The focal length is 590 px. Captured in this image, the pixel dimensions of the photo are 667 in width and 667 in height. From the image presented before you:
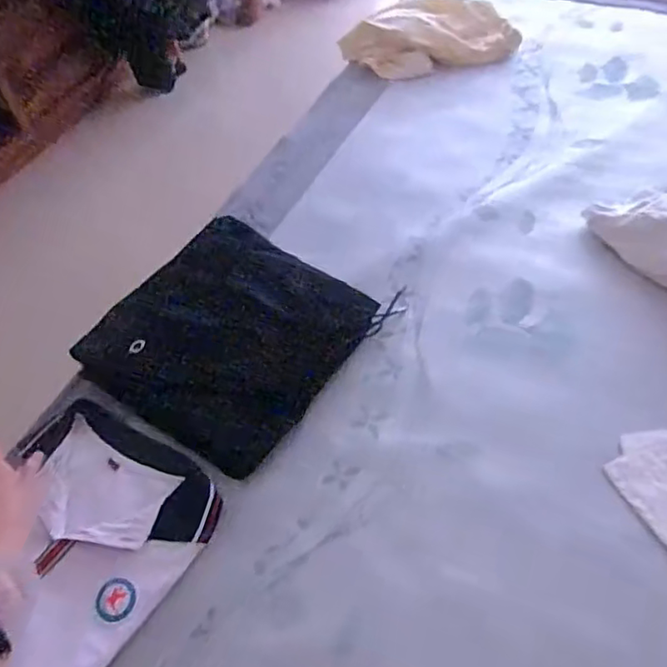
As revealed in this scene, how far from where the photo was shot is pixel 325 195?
1.037 meters

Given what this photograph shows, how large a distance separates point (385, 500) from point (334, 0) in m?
2.380

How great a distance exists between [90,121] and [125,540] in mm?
1801

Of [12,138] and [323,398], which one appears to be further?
[12,138]

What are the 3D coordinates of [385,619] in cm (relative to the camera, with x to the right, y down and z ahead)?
(6.1, 33.5, 67.9)

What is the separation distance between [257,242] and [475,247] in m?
0.340

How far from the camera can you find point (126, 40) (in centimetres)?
193.0

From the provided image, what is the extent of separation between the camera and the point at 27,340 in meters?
2.122

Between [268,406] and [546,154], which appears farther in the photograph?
[546,154]

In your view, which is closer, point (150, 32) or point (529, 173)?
point (529, 173)

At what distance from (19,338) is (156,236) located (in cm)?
67.5

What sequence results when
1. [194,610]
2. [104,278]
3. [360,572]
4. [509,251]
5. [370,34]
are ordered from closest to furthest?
[194,610]
[360,572]
[509,251]
[370,34]
[104,278]

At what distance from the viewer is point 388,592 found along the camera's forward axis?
27.24 inches

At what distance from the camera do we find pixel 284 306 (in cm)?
82.3

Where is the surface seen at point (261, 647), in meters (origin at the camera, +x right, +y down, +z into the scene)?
(-0.077, 0.339, 0.626)

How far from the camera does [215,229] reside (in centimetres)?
86.8

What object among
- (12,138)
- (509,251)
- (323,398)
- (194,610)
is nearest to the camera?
(194,610)

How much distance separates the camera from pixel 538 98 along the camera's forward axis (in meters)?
1.169

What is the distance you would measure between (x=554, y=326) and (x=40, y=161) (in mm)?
1763

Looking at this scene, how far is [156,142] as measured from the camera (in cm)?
229.1

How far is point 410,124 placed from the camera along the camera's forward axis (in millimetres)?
1158

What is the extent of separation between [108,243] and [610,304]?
194.2 centimetres

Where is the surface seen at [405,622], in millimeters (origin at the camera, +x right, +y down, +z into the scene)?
(86, 342, 687)
